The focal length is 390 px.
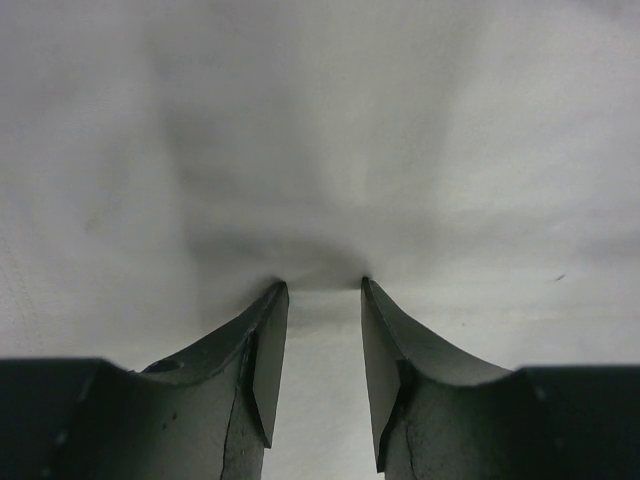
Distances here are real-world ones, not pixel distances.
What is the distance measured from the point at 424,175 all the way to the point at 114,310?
121 mm

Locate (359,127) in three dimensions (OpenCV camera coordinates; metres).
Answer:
(0.011, -0.037, 0.126)

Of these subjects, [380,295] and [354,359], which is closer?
[380,295]

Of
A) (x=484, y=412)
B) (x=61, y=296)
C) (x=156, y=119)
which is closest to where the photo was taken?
(x=484, y=412)

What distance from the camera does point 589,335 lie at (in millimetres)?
225

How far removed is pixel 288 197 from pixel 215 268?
1.47 inches

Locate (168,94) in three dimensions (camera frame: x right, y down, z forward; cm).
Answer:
(-4.3, -4.1, 10.8)

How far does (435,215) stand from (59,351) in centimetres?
15.0

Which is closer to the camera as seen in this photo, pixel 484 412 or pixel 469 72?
pixel 484 412

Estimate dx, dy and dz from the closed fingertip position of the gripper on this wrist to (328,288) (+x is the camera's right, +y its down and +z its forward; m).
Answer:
(0.003, 0.000, 0.009)

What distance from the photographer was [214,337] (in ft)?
0.300

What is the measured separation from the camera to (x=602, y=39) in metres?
0.131

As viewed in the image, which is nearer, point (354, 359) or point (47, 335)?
point (47, 335)

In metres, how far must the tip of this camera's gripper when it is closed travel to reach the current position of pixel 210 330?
0.047

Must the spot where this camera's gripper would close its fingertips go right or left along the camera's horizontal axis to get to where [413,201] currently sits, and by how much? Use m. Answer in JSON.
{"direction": "right", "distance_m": 0.034}

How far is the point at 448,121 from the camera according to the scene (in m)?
0.133

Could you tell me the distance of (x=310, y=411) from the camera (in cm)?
19.8

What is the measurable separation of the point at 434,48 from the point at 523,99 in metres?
0.040

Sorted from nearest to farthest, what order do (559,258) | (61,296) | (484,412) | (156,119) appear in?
(484,412), (156,119), (61,296), (559,258)

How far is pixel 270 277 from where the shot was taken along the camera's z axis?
14.9 cm

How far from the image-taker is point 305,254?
0.147 m

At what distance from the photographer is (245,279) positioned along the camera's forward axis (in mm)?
146

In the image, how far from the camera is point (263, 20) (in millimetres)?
104

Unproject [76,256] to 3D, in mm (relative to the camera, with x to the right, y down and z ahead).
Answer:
(-80, 5, 125)

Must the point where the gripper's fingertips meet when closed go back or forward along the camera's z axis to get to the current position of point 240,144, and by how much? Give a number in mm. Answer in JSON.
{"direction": "back", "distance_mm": 29}

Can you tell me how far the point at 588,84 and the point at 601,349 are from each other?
17.4 centimetres
